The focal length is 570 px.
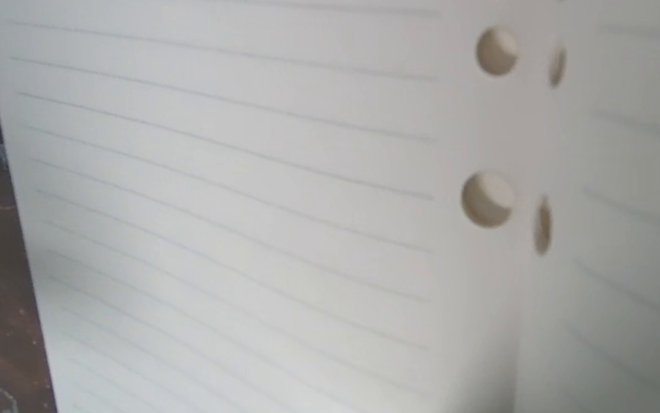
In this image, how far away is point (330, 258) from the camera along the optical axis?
0.104 metres

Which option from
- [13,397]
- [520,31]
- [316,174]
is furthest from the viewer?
[13,397]

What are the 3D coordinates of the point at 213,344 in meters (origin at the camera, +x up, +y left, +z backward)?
(-0.029, 0.024, -0.134)

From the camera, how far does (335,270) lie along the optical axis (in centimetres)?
10.5

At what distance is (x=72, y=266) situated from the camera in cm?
17.0

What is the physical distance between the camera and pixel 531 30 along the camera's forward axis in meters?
0.070

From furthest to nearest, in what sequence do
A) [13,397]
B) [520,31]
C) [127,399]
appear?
[13,397] > [127,399] > [520,31]

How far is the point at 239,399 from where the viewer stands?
0.134m

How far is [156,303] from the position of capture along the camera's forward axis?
0.145 metres

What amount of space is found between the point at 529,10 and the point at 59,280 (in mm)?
152

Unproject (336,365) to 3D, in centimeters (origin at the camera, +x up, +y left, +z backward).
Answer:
(-2.9, -0.2, -11.2)

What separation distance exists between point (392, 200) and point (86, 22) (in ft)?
0.263

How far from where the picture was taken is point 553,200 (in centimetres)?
7.5

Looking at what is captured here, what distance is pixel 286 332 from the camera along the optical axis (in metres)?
0.118

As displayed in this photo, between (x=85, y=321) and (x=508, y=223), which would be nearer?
(x=508, y=223)

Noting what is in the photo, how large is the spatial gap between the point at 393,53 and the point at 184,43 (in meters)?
0.046

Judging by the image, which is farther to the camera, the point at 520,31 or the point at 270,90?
the point at 270,90

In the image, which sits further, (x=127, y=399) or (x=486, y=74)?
(x=127, y=399)

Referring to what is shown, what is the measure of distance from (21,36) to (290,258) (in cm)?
9.1

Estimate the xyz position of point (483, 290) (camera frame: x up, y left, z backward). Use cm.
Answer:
(-1.2, -2.5, -8.8)

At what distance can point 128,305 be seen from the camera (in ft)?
0.507

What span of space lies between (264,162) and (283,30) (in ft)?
0.074

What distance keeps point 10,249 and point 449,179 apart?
158 millimetres
